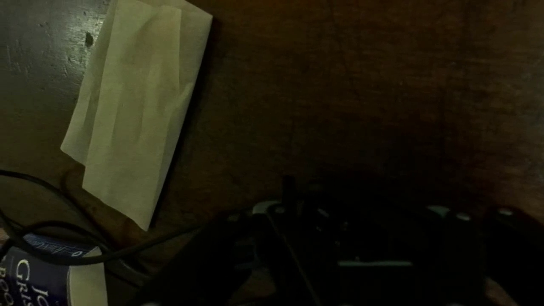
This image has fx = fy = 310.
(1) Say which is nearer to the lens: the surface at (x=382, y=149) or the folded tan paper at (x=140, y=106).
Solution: The surface at (x=382, y=149), I think.
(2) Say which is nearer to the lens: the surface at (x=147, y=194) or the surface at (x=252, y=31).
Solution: The surface at (x=252, y=31), I think.
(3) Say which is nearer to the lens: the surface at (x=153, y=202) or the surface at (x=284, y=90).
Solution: The surface at (x=284, y=90), I think.
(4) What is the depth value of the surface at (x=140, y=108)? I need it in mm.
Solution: It's about 247mm away.
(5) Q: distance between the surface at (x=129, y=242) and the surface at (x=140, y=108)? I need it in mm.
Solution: Somewhere around 119mm.
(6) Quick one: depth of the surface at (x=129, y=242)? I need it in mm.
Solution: It's roughly 273mm from the lens.
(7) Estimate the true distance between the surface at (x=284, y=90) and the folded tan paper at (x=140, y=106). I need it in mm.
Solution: 123mm or so.
